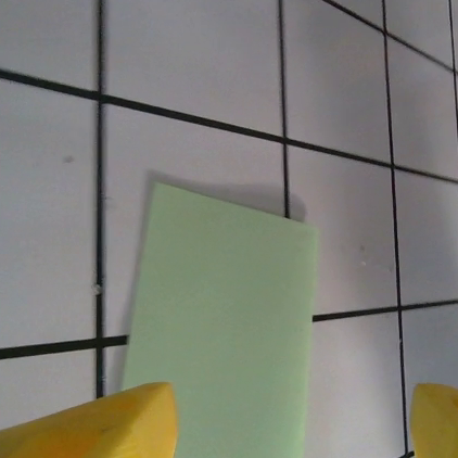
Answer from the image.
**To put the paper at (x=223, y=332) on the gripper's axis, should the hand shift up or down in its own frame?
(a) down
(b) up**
(a) down

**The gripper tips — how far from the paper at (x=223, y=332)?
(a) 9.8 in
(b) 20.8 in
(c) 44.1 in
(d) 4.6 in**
(d) 4.6 in

